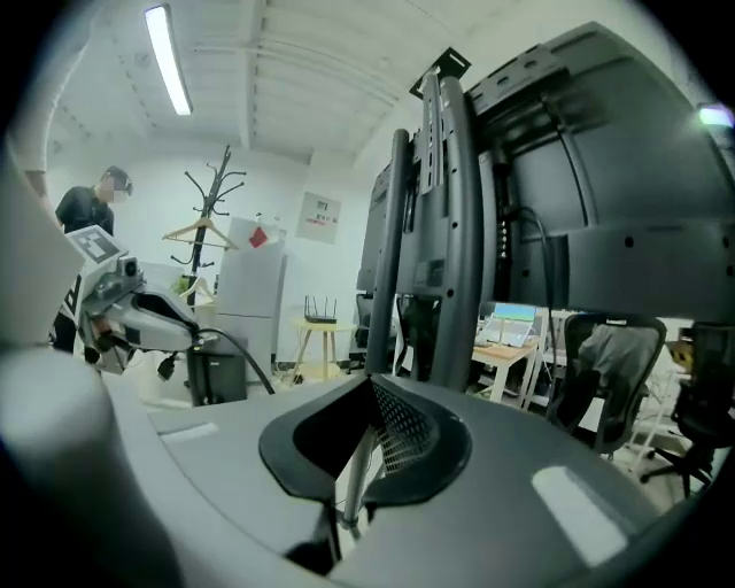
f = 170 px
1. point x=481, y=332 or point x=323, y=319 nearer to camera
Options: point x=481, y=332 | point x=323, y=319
point x=481, y=332
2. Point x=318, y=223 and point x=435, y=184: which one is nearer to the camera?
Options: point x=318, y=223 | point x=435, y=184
point x=435, y=184
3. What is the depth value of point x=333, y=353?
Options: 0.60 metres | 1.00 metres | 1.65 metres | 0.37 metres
1.65 metres
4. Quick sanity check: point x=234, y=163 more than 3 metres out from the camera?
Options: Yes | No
No
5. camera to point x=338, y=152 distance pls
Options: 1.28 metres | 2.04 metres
2.04 metres
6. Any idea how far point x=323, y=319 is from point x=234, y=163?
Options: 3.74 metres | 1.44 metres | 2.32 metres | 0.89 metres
2.32 metres
